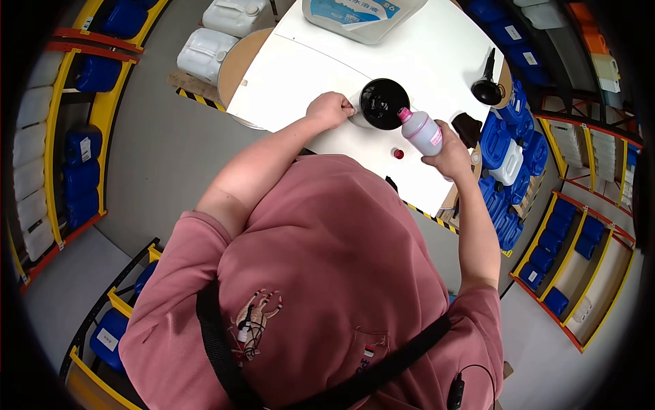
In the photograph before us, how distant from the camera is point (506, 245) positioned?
128.0 centimetres

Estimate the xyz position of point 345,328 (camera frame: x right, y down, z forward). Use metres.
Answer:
(0.013, 0.102, 0.146)

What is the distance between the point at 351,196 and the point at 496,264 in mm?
330

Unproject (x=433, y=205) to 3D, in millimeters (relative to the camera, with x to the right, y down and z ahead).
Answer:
(430, 17, 801)

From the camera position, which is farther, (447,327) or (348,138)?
(348,138)

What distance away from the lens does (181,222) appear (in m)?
0.205

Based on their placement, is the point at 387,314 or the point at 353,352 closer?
the point at 353,352

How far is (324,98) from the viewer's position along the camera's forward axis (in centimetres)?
41.2

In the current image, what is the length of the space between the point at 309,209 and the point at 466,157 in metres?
0.368

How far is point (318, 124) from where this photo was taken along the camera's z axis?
0.388 m

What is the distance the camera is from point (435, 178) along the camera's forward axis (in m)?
0.763

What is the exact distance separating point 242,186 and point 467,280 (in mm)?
435

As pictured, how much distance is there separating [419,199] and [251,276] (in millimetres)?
754

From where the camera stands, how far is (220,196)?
9.98 inches

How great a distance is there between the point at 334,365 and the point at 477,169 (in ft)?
3.223

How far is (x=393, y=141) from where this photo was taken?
2.278ft

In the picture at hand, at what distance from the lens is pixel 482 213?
332 mm

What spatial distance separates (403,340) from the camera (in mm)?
150

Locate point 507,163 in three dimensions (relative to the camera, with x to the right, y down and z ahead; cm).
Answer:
(115.6, -24.4, 99.2)

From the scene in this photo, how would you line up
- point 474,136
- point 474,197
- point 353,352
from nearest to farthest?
point 353,352
point 474,197
point 474,136

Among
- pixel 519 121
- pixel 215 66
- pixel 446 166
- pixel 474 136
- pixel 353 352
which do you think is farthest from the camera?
pixel 519 121

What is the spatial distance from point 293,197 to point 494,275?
39.8cm

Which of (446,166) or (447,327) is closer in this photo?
(447,327)
